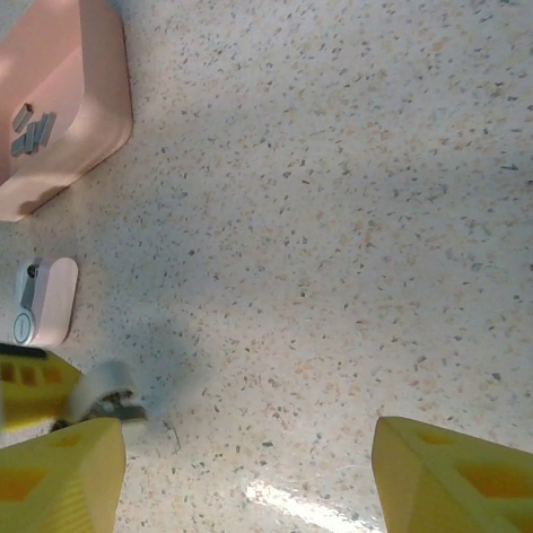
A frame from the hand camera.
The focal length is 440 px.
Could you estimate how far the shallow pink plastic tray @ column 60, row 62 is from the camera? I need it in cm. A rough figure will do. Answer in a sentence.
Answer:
That's 37 cm.
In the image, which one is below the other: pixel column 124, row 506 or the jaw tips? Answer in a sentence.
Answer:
In the image, pixel column 124, row 506 is below the jaw tips.
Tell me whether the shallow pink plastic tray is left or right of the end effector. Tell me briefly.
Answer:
Left, judging by the image.
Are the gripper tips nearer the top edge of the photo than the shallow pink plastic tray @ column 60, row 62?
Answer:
No.
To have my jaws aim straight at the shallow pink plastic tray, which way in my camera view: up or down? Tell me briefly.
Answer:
Up from the camera's view.
